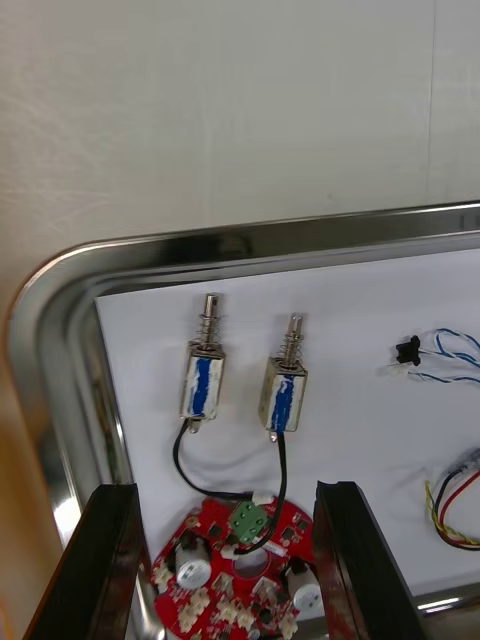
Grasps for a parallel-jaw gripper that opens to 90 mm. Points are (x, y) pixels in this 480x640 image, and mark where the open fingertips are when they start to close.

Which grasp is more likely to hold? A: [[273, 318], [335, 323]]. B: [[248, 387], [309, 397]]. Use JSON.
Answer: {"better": "B", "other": "slips"}

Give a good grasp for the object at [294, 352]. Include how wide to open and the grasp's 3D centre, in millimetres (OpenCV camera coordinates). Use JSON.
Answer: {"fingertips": [[240, 374], [322, 377]], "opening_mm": 39, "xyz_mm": [24, 30, 180]}

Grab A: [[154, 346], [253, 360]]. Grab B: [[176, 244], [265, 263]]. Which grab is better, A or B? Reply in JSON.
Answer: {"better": "A", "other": "misses"}

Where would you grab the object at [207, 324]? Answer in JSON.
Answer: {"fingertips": [[161, 346], [247, 356]]}

